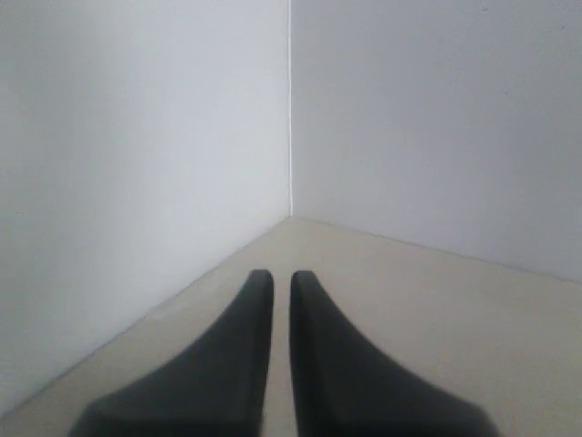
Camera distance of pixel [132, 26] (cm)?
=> 43.7 cm
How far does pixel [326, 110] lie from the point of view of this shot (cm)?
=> 67.7 cm
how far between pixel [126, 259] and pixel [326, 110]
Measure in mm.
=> 359 mm
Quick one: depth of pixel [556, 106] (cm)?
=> 52.4 cm
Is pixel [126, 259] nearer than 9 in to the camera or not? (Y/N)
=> N
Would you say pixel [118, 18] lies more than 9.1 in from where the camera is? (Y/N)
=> Y
